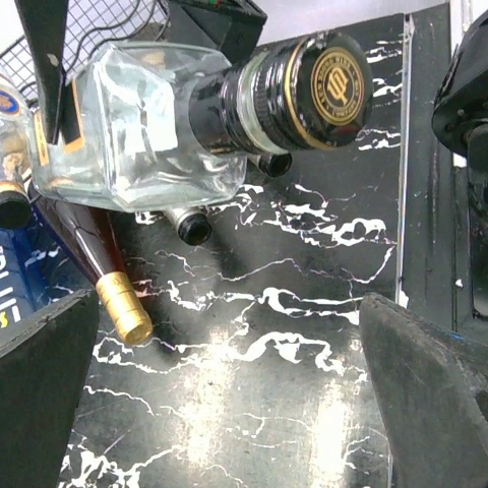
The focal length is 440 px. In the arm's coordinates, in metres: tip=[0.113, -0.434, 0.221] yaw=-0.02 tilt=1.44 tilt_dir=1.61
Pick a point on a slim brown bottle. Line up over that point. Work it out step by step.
Slim brown bottle: at (79, 223)
Going straight down, the gripper lands at: (342, 413)
Gap right in the image ≈ -0.222 m
Gap up in the image ≈ 0.184 m
Image right, in the arm's axes = (cos(yaw), sin(yaw)) = (cos(-0.02), sin(-0.02)) = (1.000, -0.020)
Image up, in the arm's axes = (-sin(yaw), cos(yaw)) = (0.020, 1.000)
Move = gap right × image right + gap up × image up = -0.222 × (1.000, -0.020) + 0.184 × (0.020, 1.000) = (-0.218, 0.188) m
Target = tip + move = (0.113, -0.434) + (-0.218, 0.188) = (-0.105, -0.246) m
Distance to move = √((-0.218)² + 0.188²) = 0.288 m
Lined up to begin with (within 0.02 m)? 0.288 ≥ 0.02, so no
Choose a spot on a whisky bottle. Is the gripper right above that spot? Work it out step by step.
Whisky bottle: at (172, 112)
Going straight down, the gripper lands at: (342, 413)
Gap right in the image ≈ -0.005 m
Gap up in the image ≈ 0.056 m
Image right, in the arm's axes = (cos(yaw), sin(yaw)) = (cos(-0.02), sin(-0.02)) = (1.000, -0.020)
Image up, in the arm's axes = (-sin(yaw), cos(yaw)) = (0.020, 1.000)
Move = gap right × image right + gap up × image up = -0.005 × (1.000, -0.020) + 0.056 × (0.020, 1.000) = (-0.004, 0.056) m
Target = tip + move = (0.113, -0.434) + (-0.004, 0.056) = (0.109, -0.378) m
Distance to move = √((-0.004)² + 0.056²) = 0.056 m
Lined up (within 0.02 m)? 0.056 ≥ 0.02, so no
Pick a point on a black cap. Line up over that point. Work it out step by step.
Black cap: at (7, 205)
Going straight down, the gripper lands at: (342, 413)
Gap right in the image ≈ -0.188 m
Gap up in the image ≈ 0.123 m
Image right, in the arm's axes = (cos(yaw), sin(yaw)) = (cos(-0.02), sin(-0.02)) = (1.000, -0.020)
Image up, in the arm's axes = (-sin(yaw), cos(yaw)) = (0.020, 1.000)
Move = gap right × image right + gap up × image up = -0.188 × (1.000, -0.020) + 0.123 × (0.020, 1.000) = (-0.186, 0.127) m
Target = tip + move = (0.113, -0.434) + (-0.186, 0.127) = (-0.073, -0.307) m
Distance to move = √((-0.186)² + 0.127²) = 0.225 m
Lined up to begin with (within 0.02 m)? 0.225 ≥ 0.02, so no
